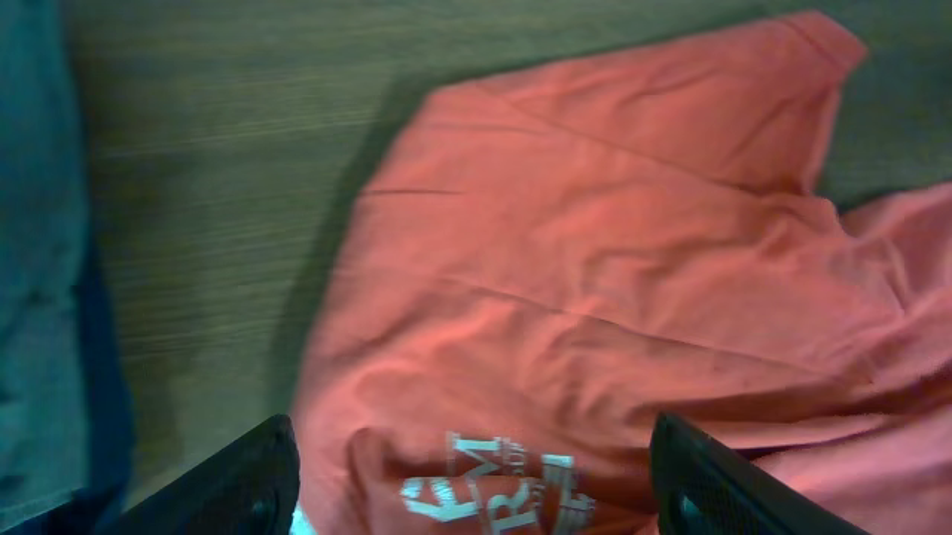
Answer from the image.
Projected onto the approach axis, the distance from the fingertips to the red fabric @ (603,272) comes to 167 mm.
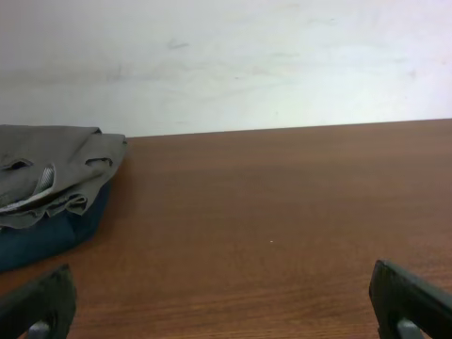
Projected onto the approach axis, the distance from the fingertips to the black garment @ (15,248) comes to 164 mm.
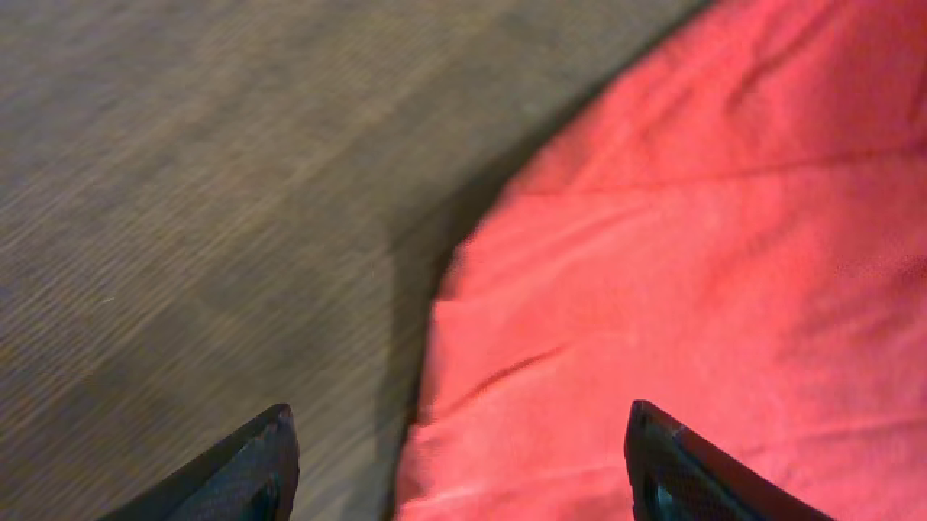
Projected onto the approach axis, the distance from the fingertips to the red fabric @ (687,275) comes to 79 mm.
